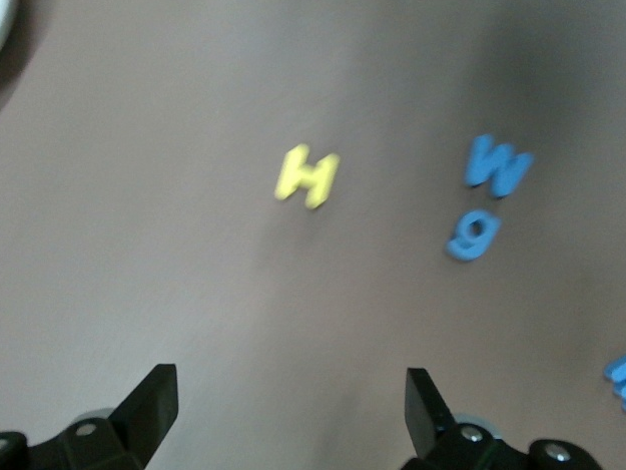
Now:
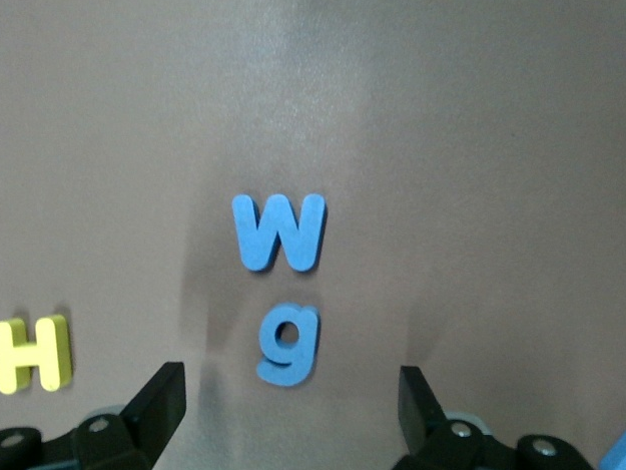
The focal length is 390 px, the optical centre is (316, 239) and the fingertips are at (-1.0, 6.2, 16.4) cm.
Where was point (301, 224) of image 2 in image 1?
[514, 168]
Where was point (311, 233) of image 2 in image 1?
[518, 175]
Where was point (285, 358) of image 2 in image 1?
[469, 242]
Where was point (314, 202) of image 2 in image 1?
[526, 158]
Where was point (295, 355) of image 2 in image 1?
[477, 242]
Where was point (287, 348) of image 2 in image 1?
[472, 236]
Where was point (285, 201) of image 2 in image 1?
[512, 150]
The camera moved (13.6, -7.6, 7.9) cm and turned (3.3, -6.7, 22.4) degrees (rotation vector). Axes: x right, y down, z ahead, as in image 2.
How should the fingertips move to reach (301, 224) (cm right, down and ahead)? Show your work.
Match in image 1: (514, 168)
Lens distortion: small
With the camera's turn undone = (514, 168) rotated by (-3.3, 6.7, -22.4) degrees = (530, 104)
Parallax in x = 530 - 301 = 229 px
Pixels from centre = 530 - 316 = 214 px
Depth = (focal length × move right - pixels from centre × move ahead) / parallax = (390 × 13.6 - 214 × 7.9) / 229 = (5304 - 1690.6) / 229 = 3613.4 / 229 = 15.8 cm
Right of the camera = (x - centre x) × depth / focal length = (301 - 316) × 15.8 / 390 = -0.6 cm
Down from the camera = (y - centre y) × depth / focal length = (224 - 239) × 15.8 / 390 = -0.6 cm
Offset = (right, down, depth) - fingertips = (-0.6, -0.6, 15.8) - (-1.0, 6.2, 16.4) = (0.4, -6.8, -0.6) cm
Is that point where the fingertips would close? no
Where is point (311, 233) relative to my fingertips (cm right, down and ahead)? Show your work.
Match in image 1: (518, 175)
Lens distortion: small
With the camera's turn undone = (518, 175) rotated by (-3.3, 6.7, -22.4) degrees = (537, 109)
Parallax in x = 537 - 311 = 226 px
Pixels from centre = 537 - 316 = 221 px
Depth = (focal length × move right - pixels from centre × move ahead) / parallax = (390 × 13.6 - 221 × 7.9) / 226 = (5304 - 1745.9) / 226 = 3558.1 / 226 = 15.7 cm
Right of the camera = (x - centre x) × depth / focal length = (311 - 316) × 15.7 / 390 = -0.2 cm
Down from the camera = (y - centre y) × depth / focal length = (233 - 239) × 15.7 / 390 = -0.2 cm
Offset = (right, down, depth) - fingertips = (-0.2, -0.2, 15.7) - (-1.0, 6.2, 16.4) = (0.8, -6.4, -0.7) cm
Is that point where the fingertips would close? no
